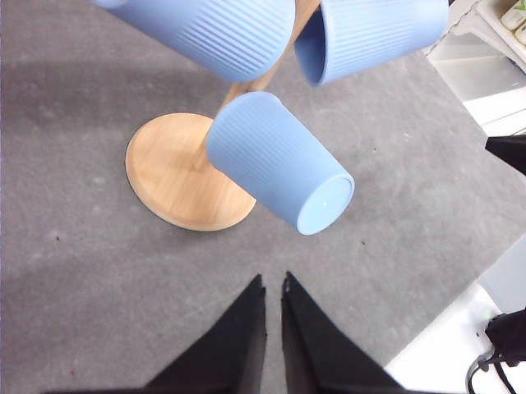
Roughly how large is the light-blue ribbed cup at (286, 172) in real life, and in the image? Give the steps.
True span ≈ 12.1 cm
Edges: (223, 109), (334, 220)
Span in pixels = sqrt((334 - 223)^2 + (220 - 109)^2) = 157 px
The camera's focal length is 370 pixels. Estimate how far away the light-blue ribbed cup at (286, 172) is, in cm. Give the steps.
Distance from the camera = focal length * true span / span in pixels = 370 * 12.1 / 157 = 28.5 cm
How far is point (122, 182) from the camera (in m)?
0.380
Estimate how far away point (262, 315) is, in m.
0.105
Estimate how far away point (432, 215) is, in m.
0.592
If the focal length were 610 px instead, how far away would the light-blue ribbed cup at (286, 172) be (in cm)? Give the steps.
Distance from the camera = focal length * true span / span in pixels = 610 * 12.1 / 157 = 47.0 cm
